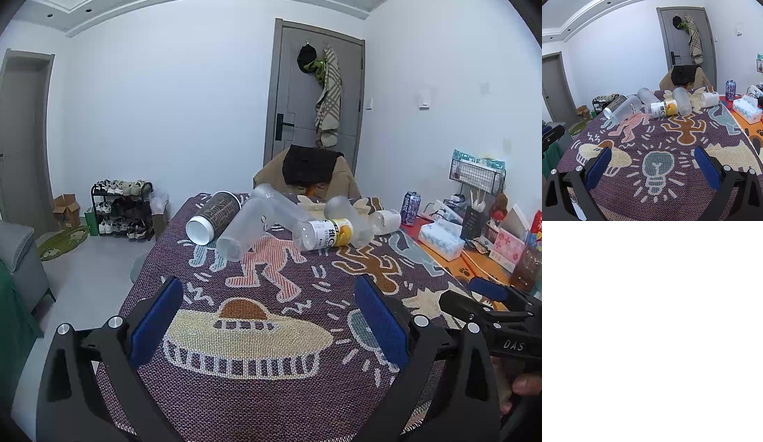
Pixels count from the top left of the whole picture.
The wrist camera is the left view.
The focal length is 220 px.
(1) If I'm looking through this camera, how far away is the point at (432, 98) (centimetres)? No need to be exact. Tell me briefly.
Solution: Around 87 centimeters.
(2) If you stretched a string from the dark paper cup at (214, 217) straight to the patterned tablecloth at (267, 342), how long would it be (centimetres)? No need to be exact. Tell me briefly.
Solution: Roughly 28 centimeters in a straight line.
(3) Which of the patterned tablecloth at (267, 342) or the dark paper cup at (214, 217) is the shorter distance from the camera? Tell me briefly.
Solution: The patterned tablecloth is closer to the camera.
